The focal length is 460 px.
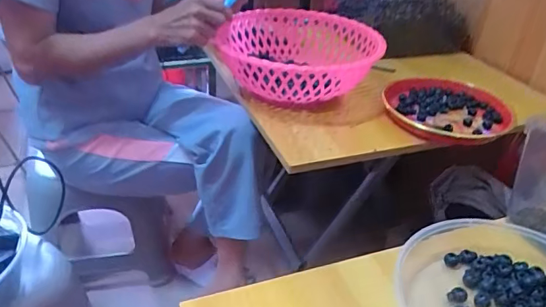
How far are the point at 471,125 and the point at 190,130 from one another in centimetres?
49.1

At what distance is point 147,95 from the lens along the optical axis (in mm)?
903

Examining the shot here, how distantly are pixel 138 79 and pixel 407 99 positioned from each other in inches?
19.87

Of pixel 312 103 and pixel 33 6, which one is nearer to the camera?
pixel 33 6

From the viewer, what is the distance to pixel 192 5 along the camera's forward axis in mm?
748

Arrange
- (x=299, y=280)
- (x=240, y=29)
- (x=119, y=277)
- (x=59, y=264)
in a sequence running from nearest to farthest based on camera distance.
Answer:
1. (x=299, y=280)
2. (x=59, y=264)
3. (x=240, y=29)
4. (x=119, y=277)

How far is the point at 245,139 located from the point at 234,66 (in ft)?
0.429

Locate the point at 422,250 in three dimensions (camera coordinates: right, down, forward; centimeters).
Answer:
(17.3, 11.2, 53.6)

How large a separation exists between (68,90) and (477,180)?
829 millimetres

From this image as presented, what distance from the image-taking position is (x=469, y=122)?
818mm

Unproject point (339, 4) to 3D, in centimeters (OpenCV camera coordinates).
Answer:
(19.6, -44.0, 137.1)

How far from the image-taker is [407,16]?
109.2cm

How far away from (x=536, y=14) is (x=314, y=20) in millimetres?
462

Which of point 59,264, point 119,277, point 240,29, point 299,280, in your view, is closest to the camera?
point 299,280

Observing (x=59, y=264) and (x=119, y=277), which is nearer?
(x=59, y=264)

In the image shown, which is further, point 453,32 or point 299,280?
point 453,32

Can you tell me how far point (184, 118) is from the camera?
843 millimetres

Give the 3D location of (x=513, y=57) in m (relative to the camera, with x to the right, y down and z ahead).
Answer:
(0.546, -0.218, 1.052)

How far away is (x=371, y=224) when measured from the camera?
112.1 cm

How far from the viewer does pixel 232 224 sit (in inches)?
33.99

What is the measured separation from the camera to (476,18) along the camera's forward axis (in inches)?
45.88

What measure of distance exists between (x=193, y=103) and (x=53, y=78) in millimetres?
240

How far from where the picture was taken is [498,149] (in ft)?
3.212
